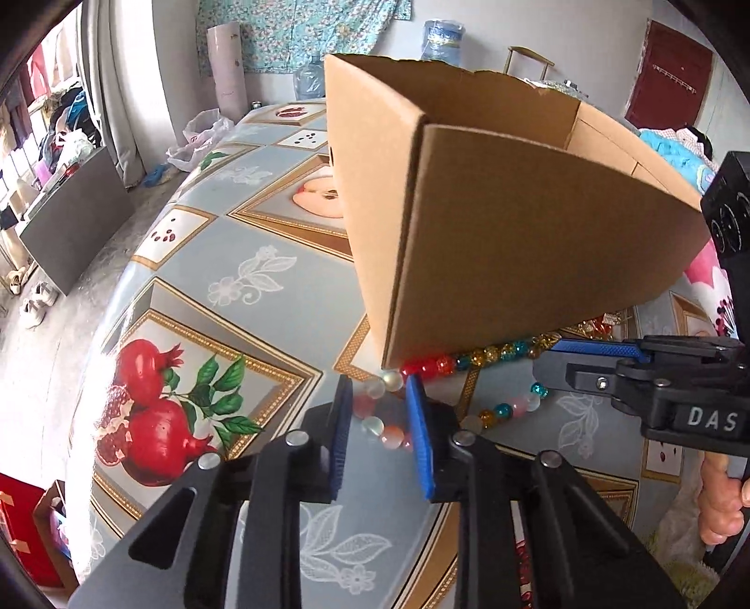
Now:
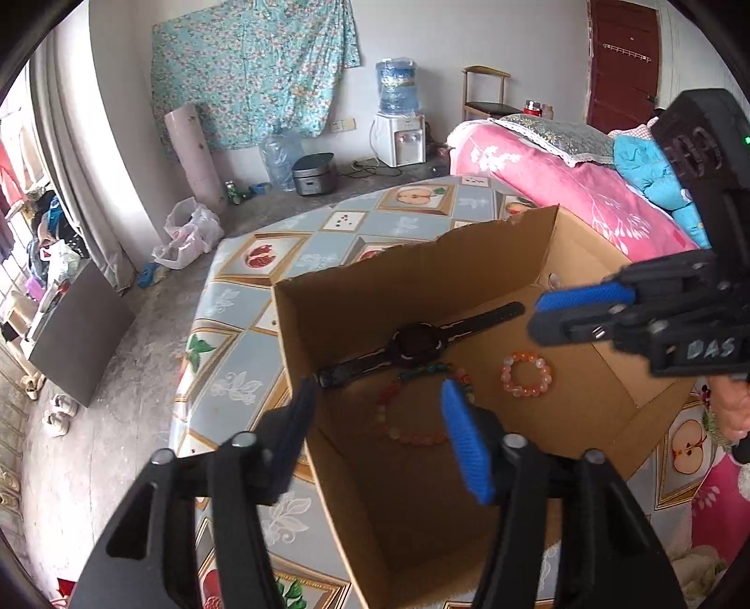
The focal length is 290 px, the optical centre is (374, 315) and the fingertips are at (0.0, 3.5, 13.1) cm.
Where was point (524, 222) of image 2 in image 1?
[550, 97]
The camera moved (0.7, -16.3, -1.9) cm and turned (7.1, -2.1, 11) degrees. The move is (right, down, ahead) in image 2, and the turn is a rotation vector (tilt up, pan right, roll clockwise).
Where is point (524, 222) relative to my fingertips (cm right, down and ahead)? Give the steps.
In image 1: (550, 97)
Lens distortion: too large to triangulate
Depth: about 25.7 cm
Right of the camera: about 15.4 cm
Down from the camera: about -9.5 cm
From the fingertips = (right, down, depth) - fingertips = (15.4, -9.5, 25.7) - (0.0, 3.5, 13.1) = (15.4, -13.0, 12.6) cm
Would the fingertips close on that exact spot? no
